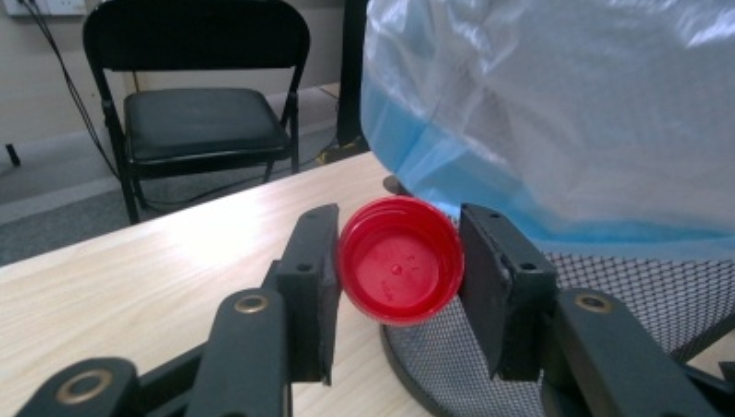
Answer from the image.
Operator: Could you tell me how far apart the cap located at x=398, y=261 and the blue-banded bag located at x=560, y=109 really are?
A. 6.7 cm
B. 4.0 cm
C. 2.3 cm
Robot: A
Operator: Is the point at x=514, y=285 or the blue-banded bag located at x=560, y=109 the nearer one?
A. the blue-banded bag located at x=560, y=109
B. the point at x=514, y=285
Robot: B
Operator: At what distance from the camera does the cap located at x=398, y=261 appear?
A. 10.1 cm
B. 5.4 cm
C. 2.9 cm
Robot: A
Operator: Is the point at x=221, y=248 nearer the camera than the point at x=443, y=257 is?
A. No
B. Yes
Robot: A
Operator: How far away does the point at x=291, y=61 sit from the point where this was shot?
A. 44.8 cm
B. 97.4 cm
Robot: B
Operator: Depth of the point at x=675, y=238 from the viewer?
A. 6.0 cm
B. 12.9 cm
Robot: B
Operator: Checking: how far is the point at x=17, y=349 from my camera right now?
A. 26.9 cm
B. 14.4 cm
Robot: A
